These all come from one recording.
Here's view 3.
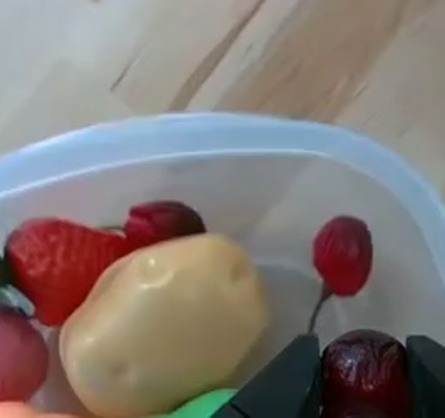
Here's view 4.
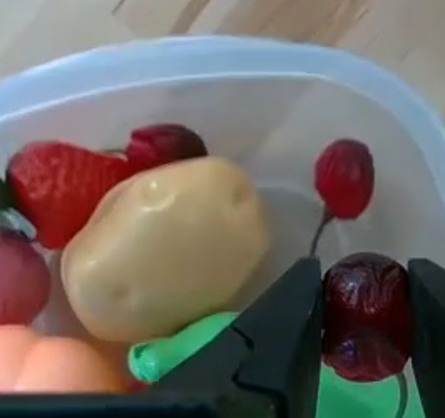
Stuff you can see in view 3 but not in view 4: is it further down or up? up
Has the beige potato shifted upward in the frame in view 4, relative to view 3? yes
